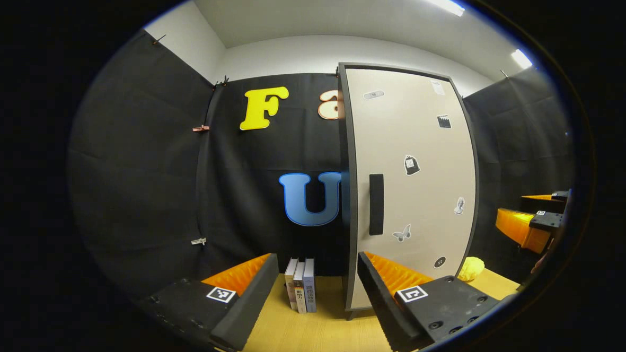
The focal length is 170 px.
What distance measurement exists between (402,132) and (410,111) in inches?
3.16

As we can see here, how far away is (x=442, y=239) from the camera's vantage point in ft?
1.105

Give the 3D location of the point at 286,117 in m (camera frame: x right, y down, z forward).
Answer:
(-0.147, -0.364, 0.871)

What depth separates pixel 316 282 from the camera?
2.394 ft

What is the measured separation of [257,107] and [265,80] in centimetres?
24.4

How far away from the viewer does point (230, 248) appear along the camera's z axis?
2.671 ft

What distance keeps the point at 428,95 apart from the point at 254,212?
36.47 inches

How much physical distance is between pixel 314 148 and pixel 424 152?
1.886 feet

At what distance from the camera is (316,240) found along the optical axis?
816 millimetres

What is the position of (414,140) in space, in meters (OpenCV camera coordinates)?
(0.247, -0.097, 0.350)

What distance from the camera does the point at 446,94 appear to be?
351 millimetres

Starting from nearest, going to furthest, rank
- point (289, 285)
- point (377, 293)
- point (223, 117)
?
point (377, 293), point (289, 285), point (223, 117)

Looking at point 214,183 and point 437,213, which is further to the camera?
point 214,183

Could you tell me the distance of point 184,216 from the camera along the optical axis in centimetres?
66.9

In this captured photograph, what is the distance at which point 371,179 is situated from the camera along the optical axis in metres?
0.350

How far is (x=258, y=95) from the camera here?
0.883m

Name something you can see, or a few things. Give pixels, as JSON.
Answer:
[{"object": "pale wooden tabletop", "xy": [318, 331]}]

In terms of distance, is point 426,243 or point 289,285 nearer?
point 426,243
